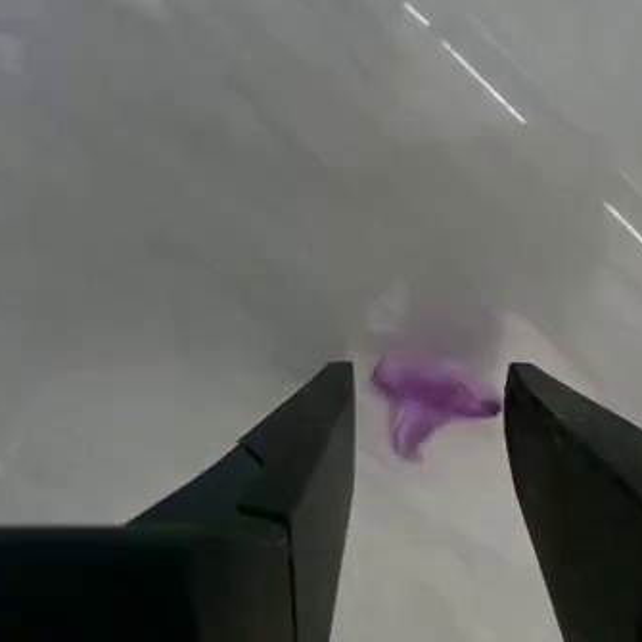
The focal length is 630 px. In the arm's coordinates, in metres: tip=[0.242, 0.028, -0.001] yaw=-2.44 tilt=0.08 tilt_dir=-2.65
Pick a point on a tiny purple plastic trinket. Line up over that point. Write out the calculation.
Tiny purple plastic trinket: pixel (434, 391)
Spot straight below the gripper: (440, 379)
Offset right in the image ~ -0.001 m
Offset up in the image ~ -0.003 m
Image right, in the arm's axes = (cos(yaw), sin(yaw)) = (cos(-2.44), sin(-2.44)) = (-0.764, -0.645)
Image up, in the arm's axes = (-sin(yaw), cos(yaw)) = (0.645, -0.764)
Move = offset right * image right + offset up * image up = -0.001 * (-0.764, -0.645) + (-0.003) * (0.645, -0.764) = (-0.001, 0.003) m
New position = tip + move = (0.242, 0.028) + (-0.001, 0.003) = (0.241, 0.031) m
Length of the move = sqrt((-0.001)**2 + 0.003**2) = 0.003 m
Lined up before moving (within 0.02 m)? 0.003 < 0.02, so yes
